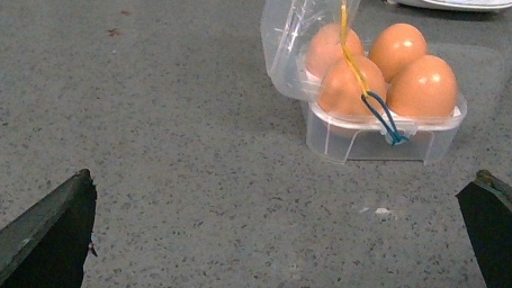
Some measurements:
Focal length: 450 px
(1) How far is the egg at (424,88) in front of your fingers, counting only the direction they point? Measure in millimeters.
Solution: 153
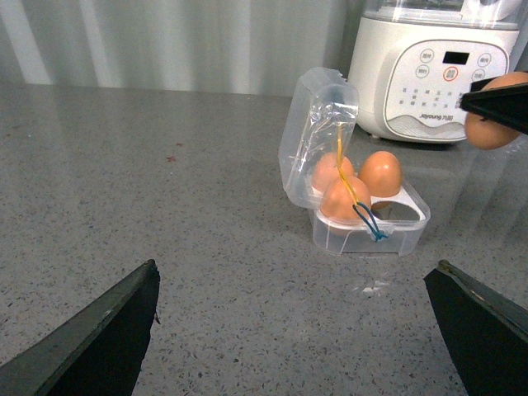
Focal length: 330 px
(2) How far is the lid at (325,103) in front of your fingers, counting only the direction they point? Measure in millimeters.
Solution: 143
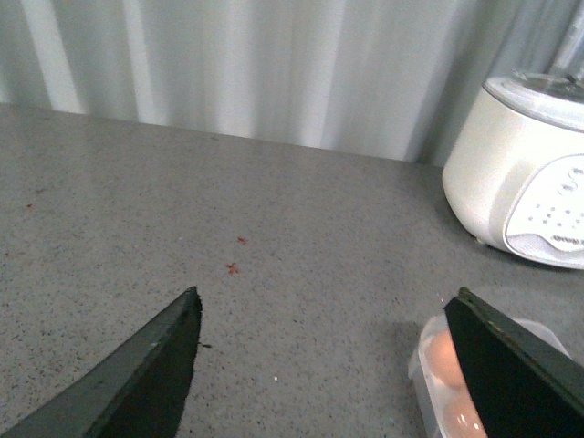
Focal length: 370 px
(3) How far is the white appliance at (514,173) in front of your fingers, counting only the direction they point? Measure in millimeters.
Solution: 280
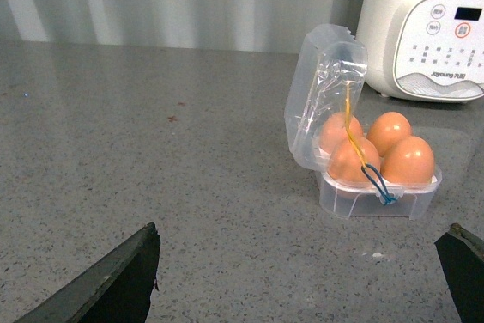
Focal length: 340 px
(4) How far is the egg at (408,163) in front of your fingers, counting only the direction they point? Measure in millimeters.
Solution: 152
